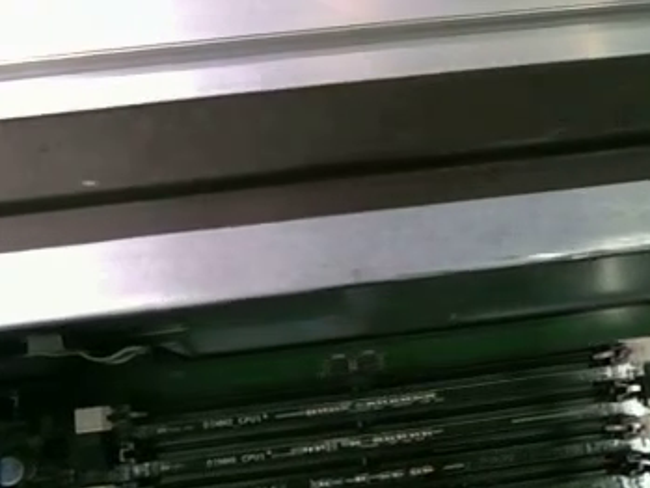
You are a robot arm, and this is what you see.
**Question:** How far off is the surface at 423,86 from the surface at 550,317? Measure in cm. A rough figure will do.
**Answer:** It's about 15 centimeters.

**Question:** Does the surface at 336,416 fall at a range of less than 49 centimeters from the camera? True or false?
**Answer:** true

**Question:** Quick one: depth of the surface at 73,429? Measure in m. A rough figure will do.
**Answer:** The surface at 73,429 sits about 0.20 meters away.

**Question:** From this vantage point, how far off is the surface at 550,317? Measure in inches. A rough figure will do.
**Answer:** It's roughly 8 inches from the lens.

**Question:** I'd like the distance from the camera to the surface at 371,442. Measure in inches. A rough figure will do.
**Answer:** 8 inches.

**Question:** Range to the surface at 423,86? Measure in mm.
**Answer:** About 67 millimeters.

